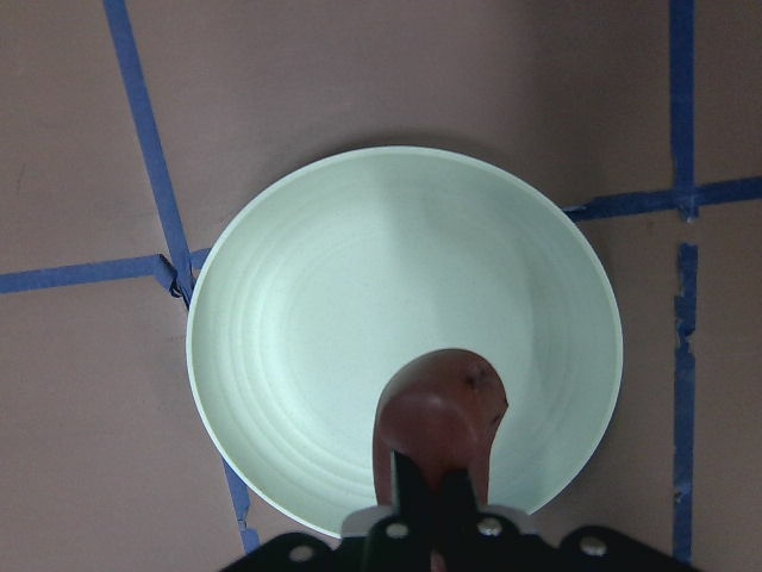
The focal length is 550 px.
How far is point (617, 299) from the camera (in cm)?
26.4
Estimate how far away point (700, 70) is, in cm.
23.3
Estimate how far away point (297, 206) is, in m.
0.247
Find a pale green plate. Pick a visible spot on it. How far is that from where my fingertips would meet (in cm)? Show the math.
Where the fingertips would meet: at (427, 486), depth ≈ 16.0 cm
Pale green plate: at (379, 256), depth ≈ 26.1 cm
Forward = object depth - fingertip depth = 26.1 - 16.0 = 10.1 cm
Right of the fingertips ≈ -1.5 cm
Down from the fingertips ≈ -7.2 cm
Distance = √(forward² + right² + down²) = √(10.1² + (-1.5)² + (-7.2)²) = 12.5 cm
